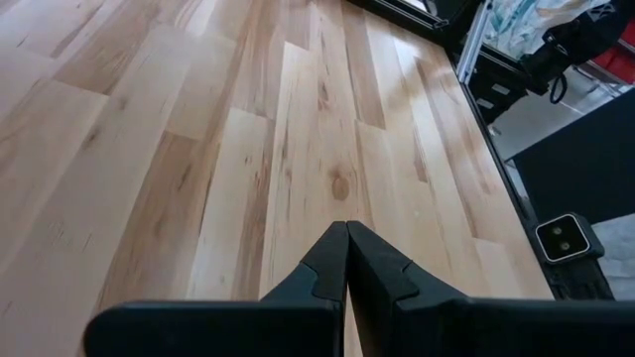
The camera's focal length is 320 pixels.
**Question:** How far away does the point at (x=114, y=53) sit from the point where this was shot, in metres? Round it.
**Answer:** Close to 0.27 metres.

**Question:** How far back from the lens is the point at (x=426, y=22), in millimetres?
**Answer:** It's 601 millimetres away.

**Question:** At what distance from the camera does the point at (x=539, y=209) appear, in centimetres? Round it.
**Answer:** That's 195 centimetres.

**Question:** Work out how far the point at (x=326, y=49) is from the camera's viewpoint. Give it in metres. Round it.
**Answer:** It's 0.43 metres away.

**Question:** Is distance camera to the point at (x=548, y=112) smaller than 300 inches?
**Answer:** yes

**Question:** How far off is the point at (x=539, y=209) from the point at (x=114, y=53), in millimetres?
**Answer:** I'd say 2282 millimetres.

